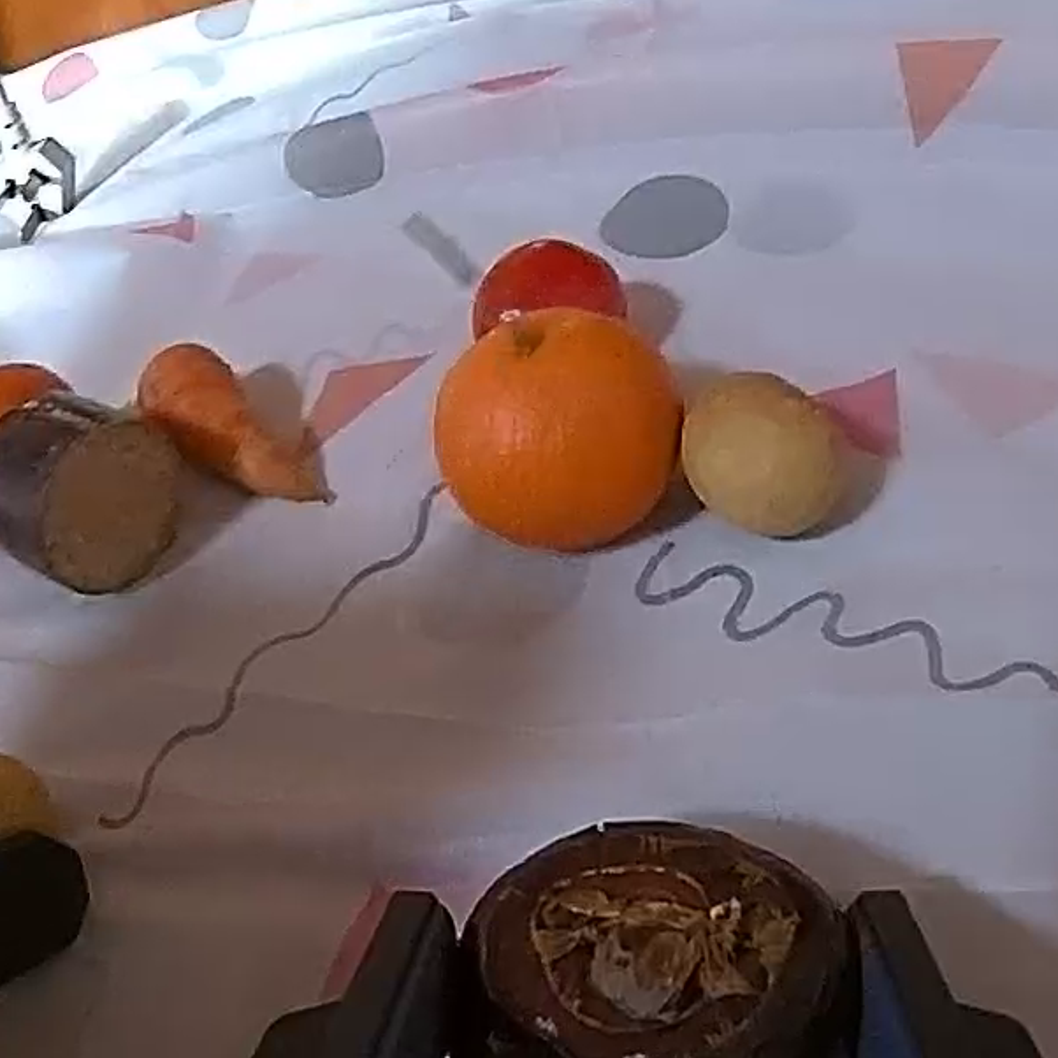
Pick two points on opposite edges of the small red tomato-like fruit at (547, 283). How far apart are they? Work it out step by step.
True span ~ 2.7 cm
Edges: (475, 292), (617, 275)
Span in the image = sqrt((617 - 475)**2 + (292 - 275)**2) = 143 px
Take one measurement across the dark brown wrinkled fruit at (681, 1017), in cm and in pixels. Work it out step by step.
True span ~ 4.0 cm
Edges: (457, 975), (839, 1047)
Span in the image = sqrt((839 - 457)**2 + (1047 - 975)**2) = 389 px
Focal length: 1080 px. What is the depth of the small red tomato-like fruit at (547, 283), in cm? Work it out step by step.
Depth = focal length * true span / span in the image = 1080 * 2.7 / 143 = 20.4 cm
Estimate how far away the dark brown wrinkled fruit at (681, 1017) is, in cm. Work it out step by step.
Depth = focal length * true span / span in the image = 1080 * 4.0 / 389 = 11.1 cm
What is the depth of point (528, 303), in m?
0.196
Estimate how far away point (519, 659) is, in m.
0.163
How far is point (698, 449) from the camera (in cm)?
16.3
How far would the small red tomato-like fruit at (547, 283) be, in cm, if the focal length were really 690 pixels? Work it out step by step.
Depth = focal length * true span / span in the image = 690 * 2.7 / 143 = 13.0 cm
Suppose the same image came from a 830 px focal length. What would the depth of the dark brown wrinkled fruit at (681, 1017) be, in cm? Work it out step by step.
Depth = focal length * true span / span in the image = 830 * 4.0 / 389 = 8.5 cm
